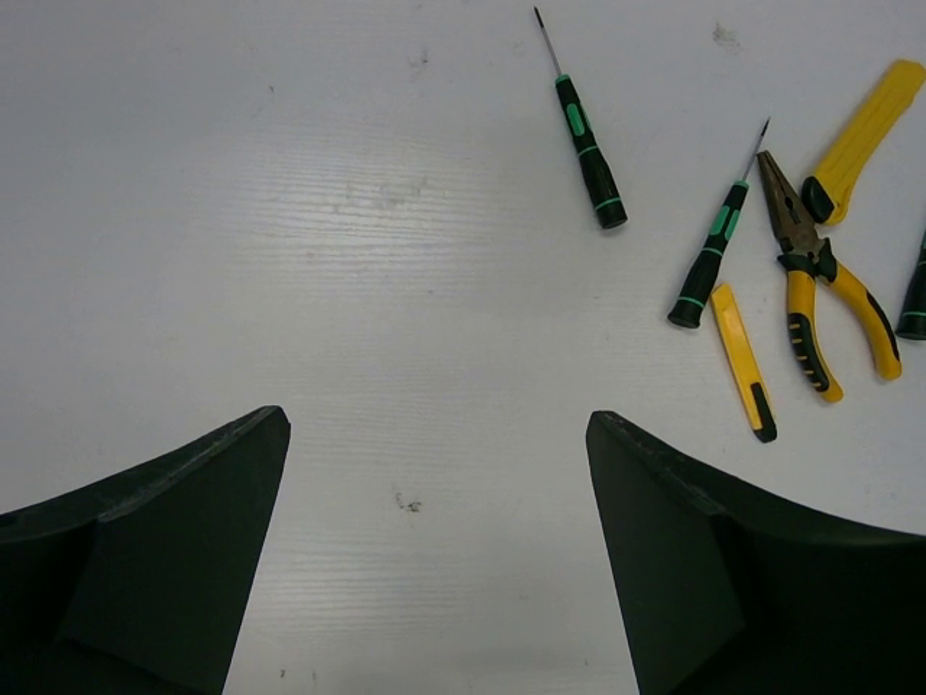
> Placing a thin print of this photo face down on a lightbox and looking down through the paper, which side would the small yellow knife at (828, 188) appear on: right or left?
left
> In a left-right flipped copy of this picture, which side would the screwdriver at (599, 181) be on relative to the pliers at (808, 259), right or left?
right
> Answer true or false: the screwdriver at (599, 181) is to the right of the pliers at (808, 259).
false
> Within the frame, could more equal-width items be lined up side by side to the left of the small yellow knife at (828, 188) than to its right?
yes
